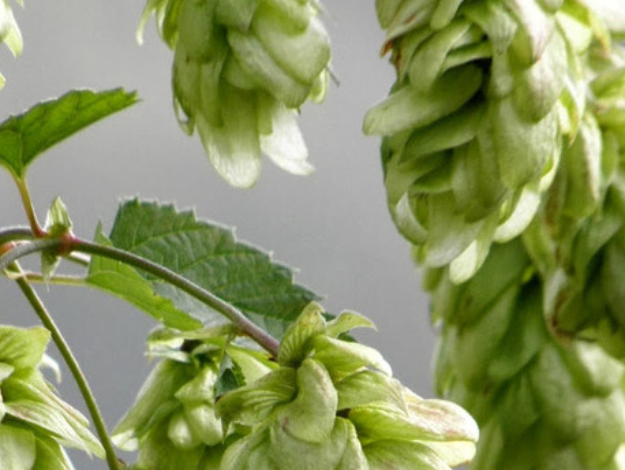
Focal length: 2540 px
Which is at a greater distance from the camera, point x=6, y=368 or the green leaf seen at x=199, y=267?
the green leaf seen at x=199, y=267
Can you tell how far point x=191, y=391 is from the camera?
21.6 cm
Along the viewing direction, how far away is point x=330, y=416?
18.4 cm
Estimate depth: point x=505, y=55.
19.5 cm
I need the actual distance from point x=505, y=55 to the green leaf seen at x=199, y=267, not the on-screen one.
3.7 cm
